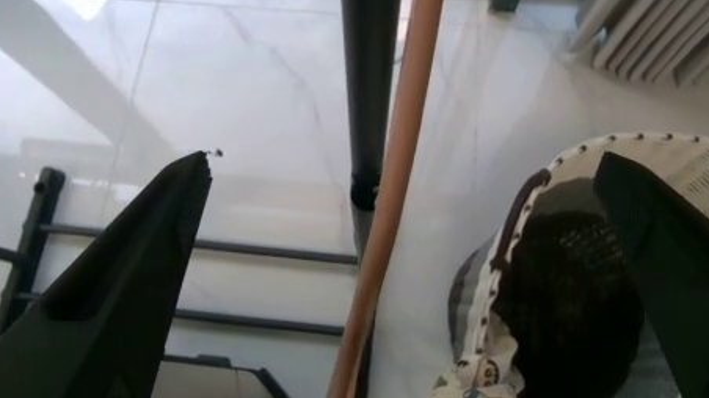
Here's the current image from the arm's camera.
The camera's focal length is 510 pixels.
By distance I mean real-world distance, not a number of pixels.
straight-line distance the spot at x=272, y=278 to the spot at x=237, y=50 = 0.57 metres
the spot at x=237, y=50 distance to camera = 1.24 metres
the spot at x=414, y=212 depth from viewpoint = 1.14 metres
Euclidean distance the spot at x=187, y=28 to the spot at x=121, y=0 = 0.20 metres
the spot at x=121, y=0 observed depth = 1.28 metres
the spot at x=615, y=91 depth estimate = 1.21 metres
